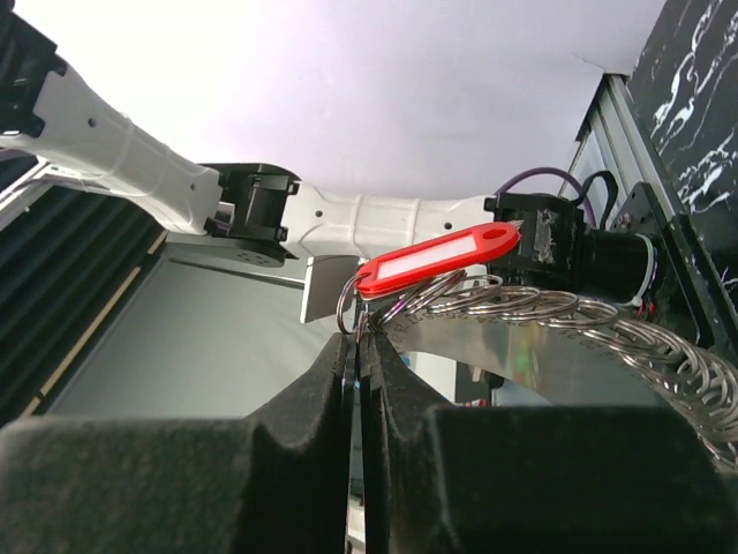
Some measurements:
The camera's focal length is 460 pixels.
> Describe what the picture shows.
A dark two-fingered gripper is at a red tag attached to a metal coil, with a white and black robot arm behind it and a black marbled surface off to the side.
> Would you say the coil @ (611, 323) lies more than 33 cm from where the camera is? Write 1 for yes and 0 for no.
0
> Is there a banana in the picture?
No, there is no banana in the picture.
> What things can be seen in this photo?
A red tag on a metal ring, a silvery wire coil, a dark gripper, a white and black robot arm, and a black surface with white veins are in view.
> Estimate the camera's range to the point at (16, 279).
roughly 228.7 cm
